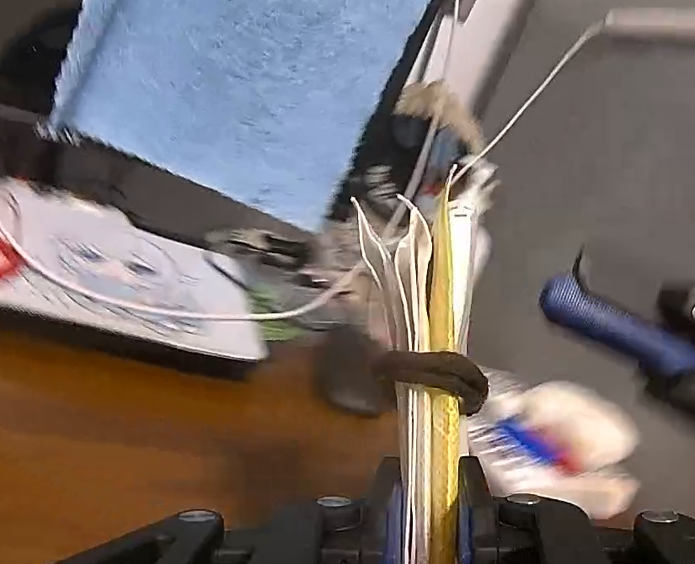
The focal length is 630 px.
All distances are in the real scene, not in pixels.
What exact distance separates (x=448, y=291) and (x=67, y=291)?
0.31m

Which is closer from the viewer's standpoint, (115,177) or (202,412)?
(202,412)

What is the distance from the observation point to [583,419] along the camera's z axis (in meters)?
0.43

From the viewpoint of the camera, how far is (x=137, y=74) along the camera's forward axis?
0.49 metres

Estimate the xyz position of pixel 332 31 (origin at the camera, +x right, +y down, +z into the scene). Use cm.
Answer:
(-1.9, -23.3, 55.2)

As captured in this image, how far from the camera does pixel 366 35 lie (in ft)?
1.87

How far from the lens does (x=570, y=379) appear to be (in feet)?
1.75

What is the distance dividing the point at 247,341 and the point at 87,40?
0.26 metres

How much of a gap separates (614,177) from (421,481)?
49.3 centimetres

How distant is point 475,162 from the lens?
1.898ft

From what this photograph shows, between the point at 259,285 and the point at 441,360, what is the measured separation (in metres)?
0.44

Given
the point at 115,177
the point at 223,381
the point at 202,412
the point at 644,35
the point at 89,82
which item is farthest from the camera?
the point at 115,177

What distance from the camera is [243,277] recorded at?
514 millimetres

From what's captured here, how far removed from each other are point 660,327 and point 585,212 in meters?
0.43

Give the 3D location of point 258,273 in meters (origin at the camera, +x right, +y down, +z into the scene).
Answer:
(-0.085, -0.009, 0.596)

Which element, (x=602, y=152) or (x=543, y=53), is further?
(x=543, y=53)

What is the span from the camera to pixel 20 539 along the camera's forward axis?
8.42 inches

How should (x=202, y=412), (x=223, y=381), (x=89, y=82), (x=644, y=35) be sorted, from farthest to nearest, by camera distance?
1. (x=644, y=35)
2. (x=89, y=82)
3. (x=223, y=381)
4. (x=202, y=412)

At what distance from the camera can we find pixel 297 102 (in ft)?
1.86

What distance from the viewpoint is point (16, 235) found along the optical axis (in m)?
0.41

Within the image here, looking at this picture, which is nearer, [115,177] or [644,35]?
[644,35]

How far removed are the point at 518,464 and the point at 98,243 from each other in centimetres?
34.8

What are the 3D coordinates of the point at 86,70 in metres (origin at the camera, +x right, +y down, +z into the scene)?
(-0.211, -0.168, 0.448)
